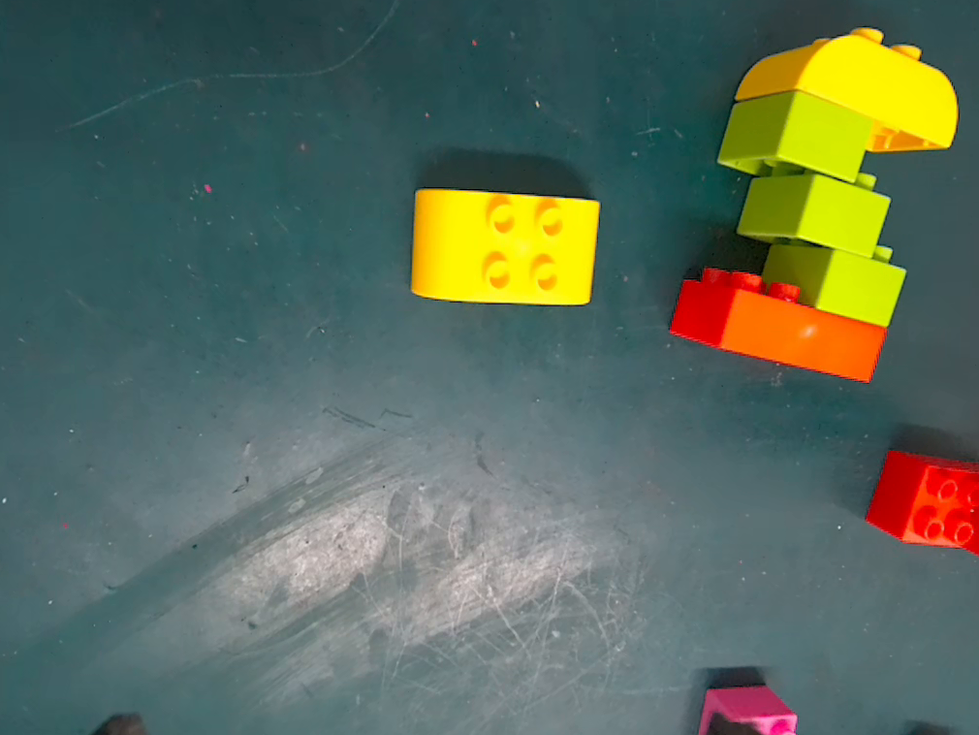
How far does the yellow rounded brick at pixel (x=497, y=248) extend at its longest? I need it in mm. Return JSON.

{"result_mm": 59}

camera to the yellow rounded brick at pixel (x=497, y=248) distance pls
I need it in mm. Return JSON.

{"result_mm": 205}

